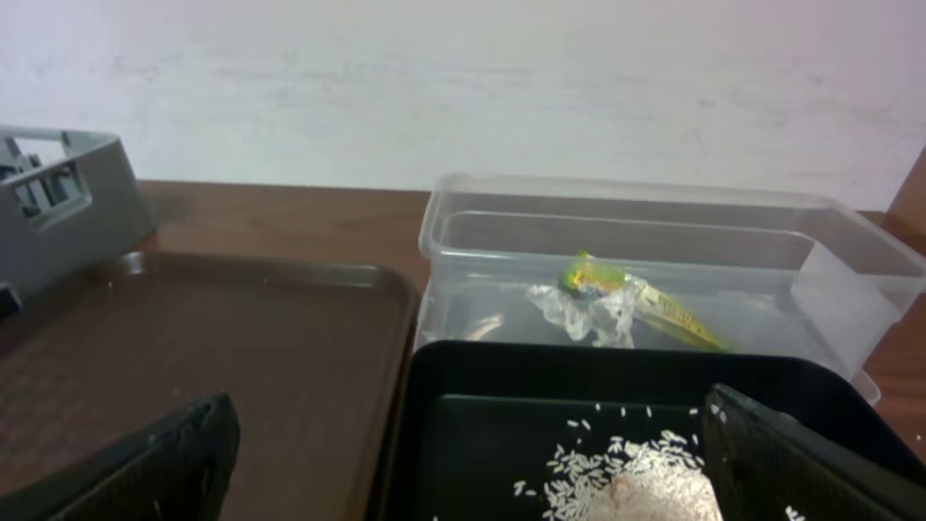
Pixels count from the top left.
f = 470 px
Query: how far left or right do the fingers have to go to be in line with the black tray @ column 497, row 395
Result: 1.0in to the right
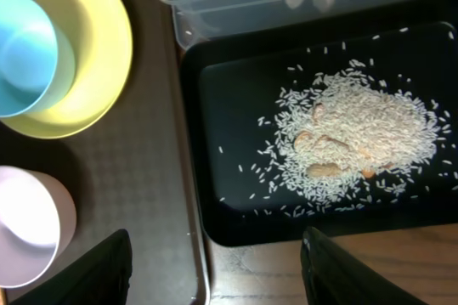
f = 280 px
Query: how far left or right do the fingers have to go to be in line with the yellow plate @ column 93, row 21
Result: 5.1in to the left
